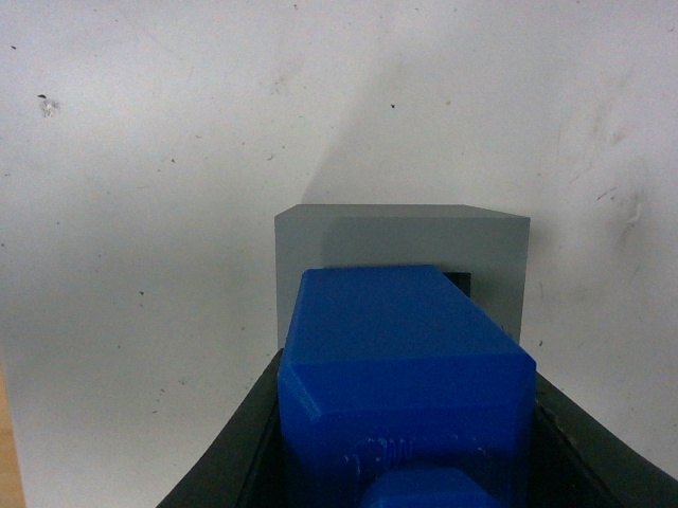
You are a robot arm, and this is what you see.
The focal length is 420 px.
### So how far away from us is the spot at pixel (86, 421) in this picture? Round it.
10 inches.

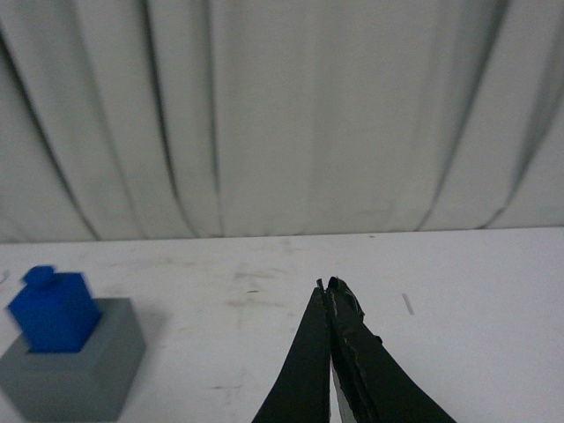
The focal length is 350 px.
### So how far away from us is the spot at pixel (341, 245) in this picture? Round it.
23 inches.

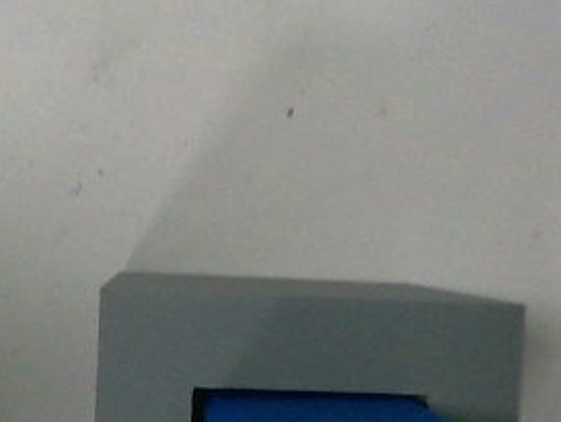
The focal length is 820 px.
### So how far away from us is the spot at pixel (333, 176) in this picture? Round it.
10 inches.

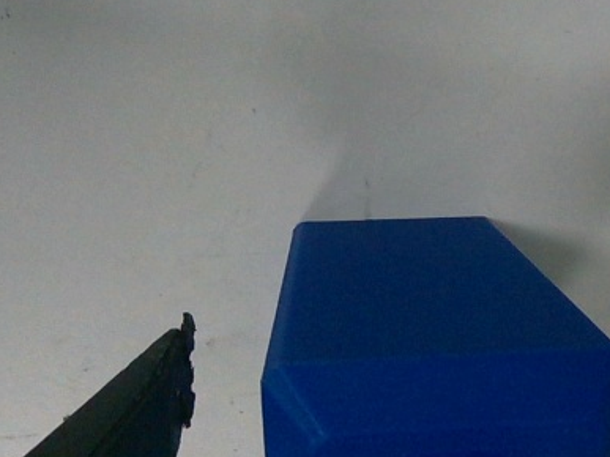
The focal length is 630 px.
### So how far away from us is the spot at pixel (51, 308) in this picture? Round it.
6 inches.

